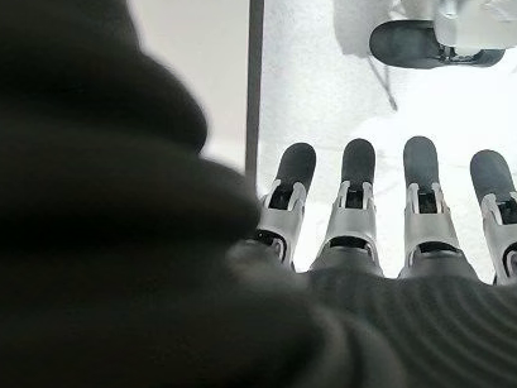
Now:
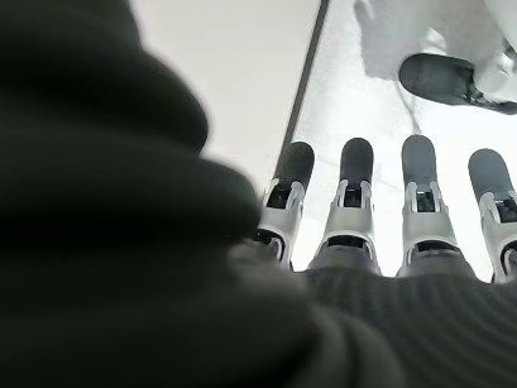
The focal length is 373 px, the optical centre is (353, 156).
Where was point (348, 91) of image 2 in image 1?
[303, 69]
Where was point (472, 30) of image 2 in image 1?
out of view
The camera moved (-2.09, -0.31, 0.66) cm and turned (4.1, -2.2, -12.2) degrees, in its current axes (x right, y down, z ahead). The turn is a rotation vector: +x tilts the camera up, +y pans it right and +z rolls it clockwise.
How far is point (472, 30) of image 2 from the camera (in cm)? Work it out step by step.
In image 1: out of view, so can't triangulate
Depth ≈ 51.1 cm
